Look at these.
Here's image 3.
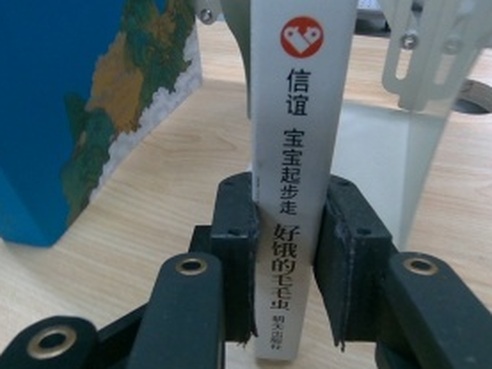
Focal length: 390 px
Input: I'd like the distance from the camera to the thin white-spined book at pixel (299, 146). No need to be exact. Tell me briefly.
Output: Maybe 74 millimeters.
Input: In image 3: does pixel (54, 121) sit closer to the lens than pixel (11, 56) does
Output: No.
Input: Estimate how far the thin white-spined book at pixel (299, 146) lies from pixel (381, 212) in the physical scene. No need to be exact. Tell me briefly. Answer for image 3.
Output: Roughly 131 millimeters in a straight line.
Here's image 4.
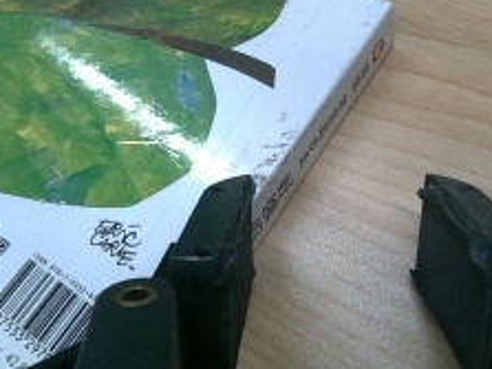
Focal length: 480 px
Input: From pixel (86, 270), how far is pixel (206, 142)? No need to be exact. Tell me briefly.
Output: 35 millimeters or so.
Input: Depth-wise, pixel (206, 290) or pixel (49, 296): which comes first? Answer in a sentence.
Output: Pixel (206, 290) is closer to the camera.
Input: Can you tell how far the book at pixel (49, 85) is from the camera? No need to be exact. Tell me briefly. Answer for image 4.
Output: 122 millimeters, roughly.
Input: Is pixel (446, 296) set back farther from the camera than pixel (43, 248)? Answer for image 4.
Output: No.
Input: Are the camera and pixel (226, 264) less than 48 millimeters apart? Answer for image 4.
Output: No.
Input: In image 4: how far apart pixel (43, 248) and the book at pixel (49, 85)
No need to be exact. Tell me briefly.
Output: Best guess: 43 millimeters.
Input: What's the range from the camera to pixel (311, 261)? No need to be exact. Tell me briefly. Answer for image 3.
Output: Estimated at 92 millimeters.
